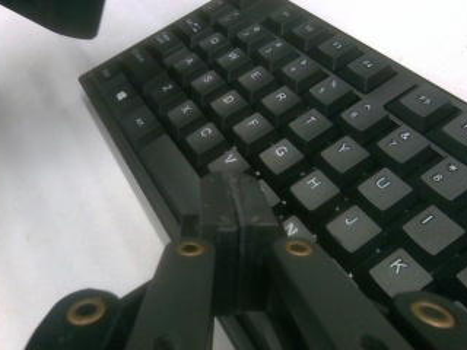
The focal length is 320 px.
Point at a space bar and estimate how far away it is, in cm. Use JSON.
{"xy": [174, 175], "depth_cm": 13.6}
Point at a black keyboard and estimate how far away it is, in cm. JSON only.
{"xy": [251, 92], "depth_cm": 14.8}
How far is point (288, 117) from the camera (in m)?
0.139
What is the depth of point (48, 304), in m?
0.134
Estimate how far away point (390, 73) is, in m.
0.140
